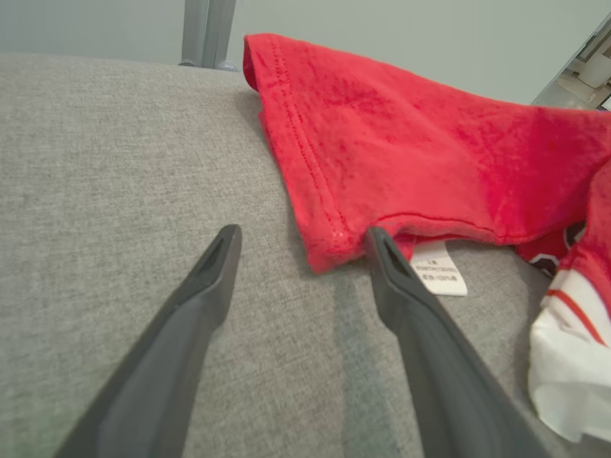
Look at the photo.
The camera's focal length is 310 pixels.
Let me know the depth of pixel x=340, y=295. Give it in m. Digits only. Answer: 0.116
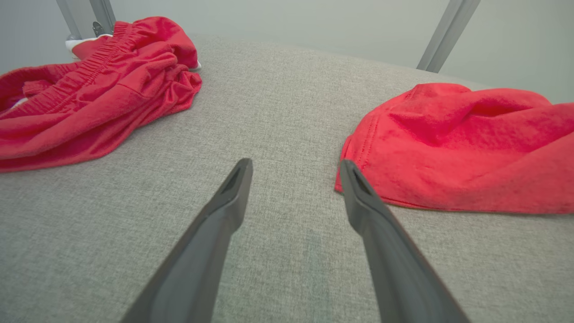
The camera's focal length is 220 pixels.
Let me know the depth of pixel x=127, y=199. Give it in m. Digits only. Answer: 0.144
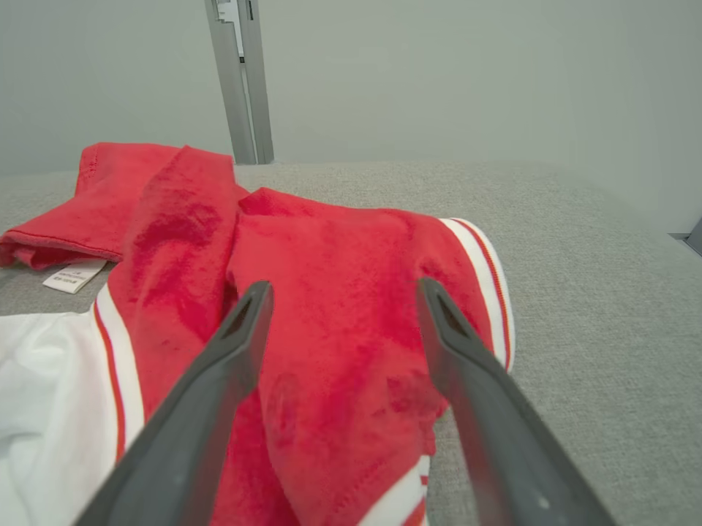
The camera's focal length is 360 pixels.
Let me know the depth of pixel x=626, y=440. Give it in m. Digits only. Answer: 0.168
